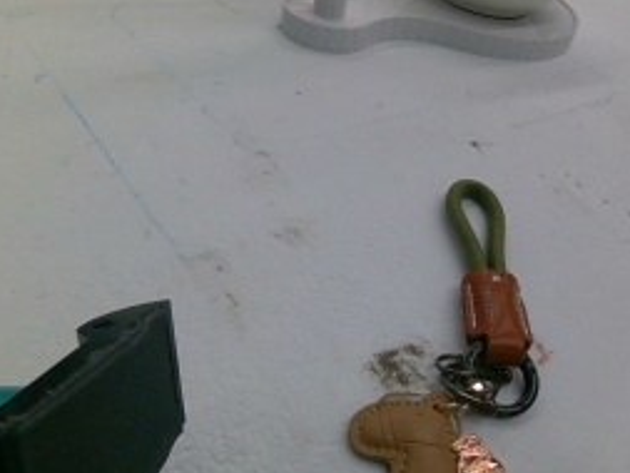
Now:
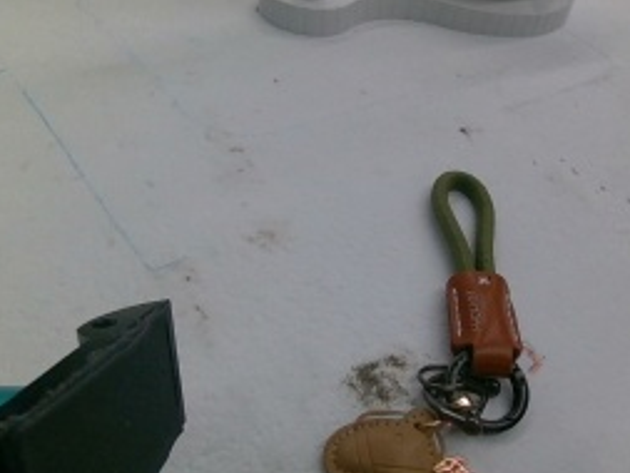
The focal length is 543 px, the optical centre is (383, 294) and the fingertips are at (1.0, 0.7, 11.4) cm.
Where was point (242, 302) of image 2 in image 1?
[270, 291]
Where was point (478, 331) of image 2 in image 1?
[492, 323]
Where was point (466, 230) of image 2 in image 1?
[479, 233]
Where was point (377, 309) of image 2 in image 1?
[396, 303]
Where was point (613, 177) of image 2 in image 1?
[615, 192]
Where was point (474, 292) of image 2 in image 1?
[488, 288]
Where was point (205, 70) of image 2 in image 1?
[232, 81]
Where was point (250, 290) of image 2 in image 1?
[277, 280]
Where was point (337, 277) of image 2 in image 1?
[358, 272]
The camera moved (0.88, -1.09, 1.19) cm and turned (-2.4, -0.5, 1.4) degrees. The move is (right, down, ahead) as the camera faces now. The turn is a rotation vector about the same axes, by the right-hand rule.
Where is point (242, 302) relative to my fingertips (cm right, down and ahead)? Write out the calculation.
In image 1: (270, 291)
Lens distortion: small
Without the rotation = (270, 291) rotated by (2.4, 0.5, -1.4) degrees = (275, 271)
Disparity in x = 275 - 242 = 33 px
Pixels from centre = 275 - 383 = -108 px
Depth = (focal length * move right - pixels from centre * move ahead) / disparity = (543 * 0.88 - (-108) * 1.19) / 33 = (477.84 - (-128.52)) / 33 = 606.36 / 33 = 18.4 cm
Right of the camera = (x - centre x) * depth / focal length = (242 - 383) * 18.4 / 543 = -4.8 cm
Down from the camera = (y - centre y) * depth / focal length = (302 - 294) * 18.4 / 543 = 0.3 cm
From the fingertips = (right, down, depth) - fingertips = (-4.8, 0.3, 18.4) - (1.0, 0.7, 11.4) = (-5.8, -0.4, 7.0) cm
Would closing now pinch that exact spot? no
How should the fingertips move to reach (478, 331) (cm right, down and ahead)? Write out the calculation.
In image 1: (492, 323)
Lens distortion: small
Without the rotation = (492, 323) rotated by (2.4, 0.5, -1.4) degrees = (497, 298)
Disparity in y = 298 - 331 = -33 px
Pixels from centre = 298 - 294 = 4 px
Depth = (focal length * move down - pixels from centre * move ahead) / disparity = (543 * (-1.09) - 4 * 1.19) / (-33) = (-591.87 - 4.76) / (-33) = -596.63 / (-33) = 18.1 cm
Right of the camera = (x - centre x) * depth / focal length = (478 - 383) * 18.1 / 543 = 3.2 cm
Down from the camera = (y - centre y) * depth / focal length = (331 - 294) * 18.1 / 543 = 1.2 cm
From the fingertips = (right, down, depth) - fingertips = (3.2, 1.2, 18.1) - (1.0, 0.7, 11.4) = (2.2, 0.5, 6.7) cm
Would closing now pinch that exact spot? no
